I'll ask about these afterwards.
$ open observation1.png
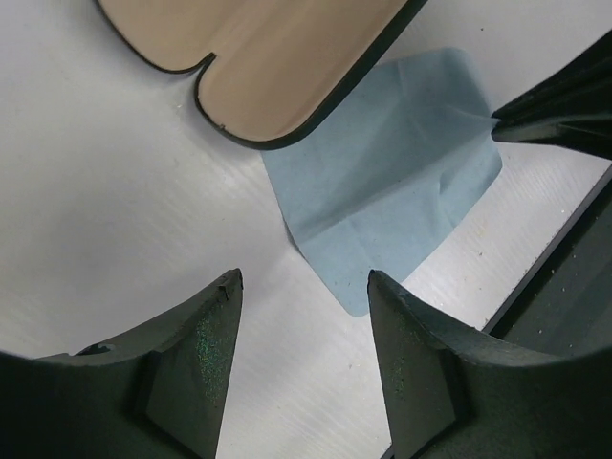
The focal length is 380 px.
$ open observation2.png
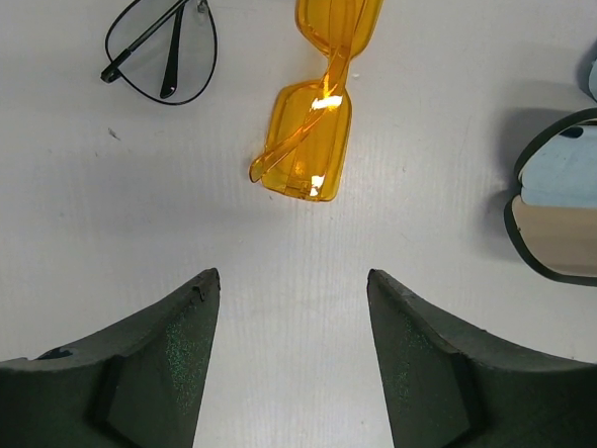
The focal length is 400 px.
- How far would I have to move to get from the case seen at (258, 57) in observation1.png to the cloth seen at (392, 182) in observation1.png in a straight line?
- In the real scene, the case seen at (258, 57) in observation1.png and the cloth seen at (392, 182) in observation1.png are separated by 9.5cm, point to point.
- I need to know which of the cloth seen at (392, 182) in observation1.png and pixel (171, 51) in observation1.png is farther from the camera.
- Of the cloth seen at (392, 182) in observation1.png and pixel (171, 51) in observation1.png, the more distant from the viewpoint is the cloth seen at (392, 182) in observation1.png.
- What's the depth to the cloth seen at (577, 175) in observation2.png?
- The depth of the cloth seen at (577, 175) in observation2.png is 25.3cm.
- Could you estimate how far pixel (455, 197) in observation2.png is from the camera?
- Pixel (455, 197) in observation2.png has a depth from the camera of 24.9cm.
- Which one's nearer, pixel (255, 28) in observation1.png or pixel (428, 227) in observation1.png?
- Of the two, pixel (255, 28) in observation1.png and pixel (428, 227) in observation1.png, the one nearest the camera is pixel (255, 28) in observation1.png.
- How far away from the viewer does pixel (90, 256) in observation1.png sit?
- From the lens, pixel (90, 256) in observation1.png is about 16.4cm away.
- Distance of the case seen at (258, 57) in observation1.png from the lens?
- Measured from the camera, the case seen at (258, 57) in observation1.png is 17.2cm away.
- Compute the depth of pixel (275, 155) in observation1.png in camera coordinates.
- Pixel (275, 155) in observation1.png sits 18.6cm from the camera.
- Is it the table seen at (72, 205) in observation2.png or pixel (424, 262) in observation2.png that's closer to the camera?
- In the comparison between the table seen at (72, 205) in observation2.png and pixel (424, 262) in observation2.png, the closer to the camera is the table seen at (72, 205) in observation2.png.
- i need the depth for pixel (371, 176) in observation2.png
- The range from the camera to pixel (371, 176) in observation2.png is 23.6cm.
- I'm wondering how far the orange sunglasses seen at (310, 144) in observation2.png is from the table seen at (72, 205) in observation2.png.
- The real-world distance between the table seen at (72, 205) in observation2.png and the orange sunglasses seen at (310, 144) in observation2.png is approximately 13.0cm.
